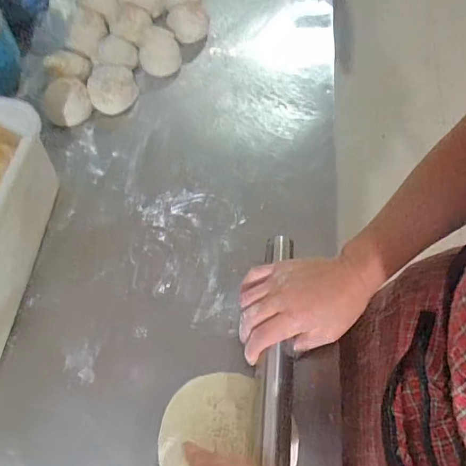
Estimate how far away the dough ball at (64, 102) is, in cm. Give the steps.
Opposite edges: (41, 106), (92, 106)
True span ≈ 6.7 cm
Span in the image = 92 − 41 = 51 px
Focal length ≈ 430 px
Distance from the camera = focal length × true span ÷ span in the image = 430 × 6.7 ÷ 51 = 56.5 cm
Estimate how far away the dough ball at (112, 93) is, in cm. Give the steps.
Opposite edges: (87, 90), (138, 90)
True span ≈ 7.1 cm
Span in the image = 138 − 87 = 51 px
Distance from the camera = focal length × true span ÷ span in the image = 430 × 7.1 ÷ 51 = 59.9 cm
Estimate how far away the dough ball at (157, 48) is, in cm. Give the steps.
Opposite edges: (159, 26), (159, 77)
True span ≈ 7.4 cm
Span in the image = 77 − 26 = 51 px
Distance from the camera = focal length × true span ÷ span in the image = 430 × 7.4 ÷ 51 = 62.4 cm
